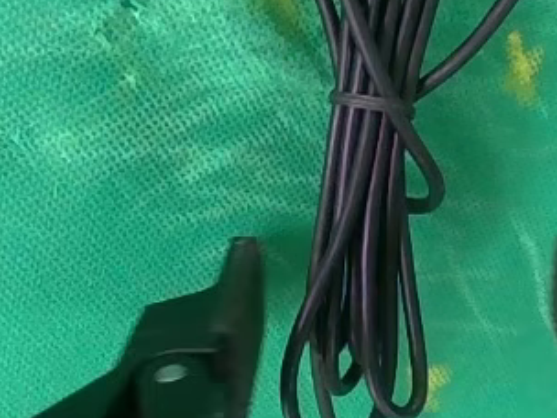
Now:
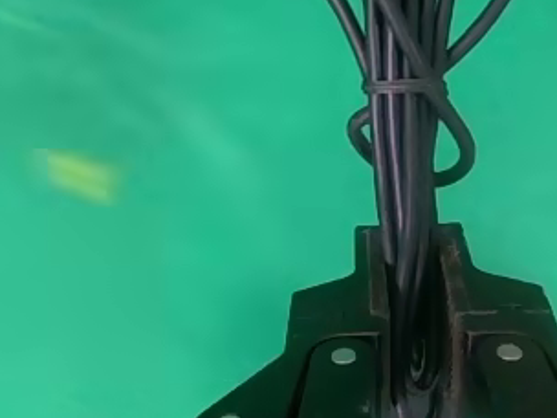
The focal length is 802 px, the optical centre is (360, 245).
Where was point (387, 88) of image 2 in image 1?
moved
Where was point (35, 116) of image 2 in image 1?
[541, 327]
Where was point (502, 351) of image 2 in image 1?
on the gripper
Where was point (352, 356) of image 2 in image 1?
on the gripper
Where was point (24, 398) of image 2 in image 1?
out of view
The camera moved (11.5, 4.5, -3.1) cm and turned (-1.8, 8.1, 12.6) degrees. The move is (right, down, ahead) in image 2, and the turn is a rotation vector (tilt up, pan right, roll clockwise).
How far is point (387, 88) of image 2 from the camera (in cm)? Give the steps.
Match in image 1: it moved, so can't triangulate
Estimated depth ≈ 13.0 cm
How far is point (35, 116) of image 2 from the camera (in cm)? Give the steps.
Match in image 1: (541, 327)
Lens distortion: small
Without the rotation = (541, 327) rotated by (1.8, -8.1, -12.6) degrees = (436, 272)
Shift in x = 436 − 35 = 401 px
Pixels from centre = 436 − 360 = 76 px
Depth = (focal length × move right − pixels from centre × move ahead) ÷ shift = (802 × 11.5 − 76 × (-3.1)) ÷ 401 = (9223 − (-235.6)) ÷ 401 = 9458.6 ÷ 401 = 23.6 cm
